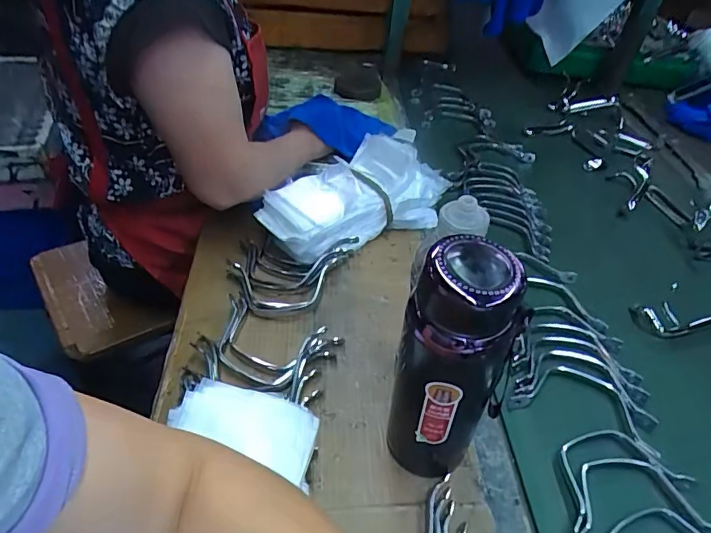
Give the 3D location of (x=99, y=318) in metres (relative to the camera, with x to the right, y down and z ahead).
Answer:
(-0.452, 0.091, 0.856)

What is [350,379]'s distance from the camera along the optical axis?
0.528 metres

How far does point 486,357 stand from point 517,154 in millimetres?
669

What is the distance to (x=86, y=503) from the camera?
0.284 m

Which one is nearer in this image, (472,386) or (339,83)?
(472,386)

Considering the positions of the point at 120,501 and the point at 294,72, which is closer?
the point at 120,501

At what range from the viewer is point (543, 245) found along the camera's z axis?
70.9 cm

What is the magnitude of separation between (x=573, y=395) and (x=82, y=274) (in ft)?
2.692

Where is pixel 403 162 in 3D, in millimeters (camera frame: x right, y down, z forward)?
(69, -147, 687)

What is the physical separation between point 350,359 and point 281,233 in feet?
0.608

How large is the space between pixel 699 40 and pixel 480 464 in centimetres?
91.1

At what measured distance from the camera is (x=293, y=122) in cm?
76.1

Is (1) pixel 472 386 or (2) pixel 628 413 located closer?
(1) pixel 472 386

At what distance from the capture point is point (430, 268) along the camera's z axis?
328 mm

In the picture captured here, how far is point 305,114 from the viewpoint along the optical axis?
80.0 centimetres

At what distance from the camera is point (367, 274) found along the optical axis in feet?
2.140

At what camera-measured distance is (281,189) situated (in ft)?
2.151

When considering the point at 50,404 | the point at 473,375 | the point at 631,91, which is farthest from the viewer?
the point at 631,91

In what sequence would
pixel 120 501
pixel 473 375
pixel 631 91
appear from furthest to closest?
pixel 631 91 > pixel 473 375 > pixel 120 501

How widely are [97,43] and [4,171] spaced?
853mm

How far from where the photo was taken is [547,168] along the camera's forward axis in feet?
2.983

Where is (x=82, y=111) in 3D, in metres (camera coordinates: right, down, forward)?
(-0.334, -0.190, 0.593)

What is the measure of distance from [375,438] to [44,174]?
1.132 meters
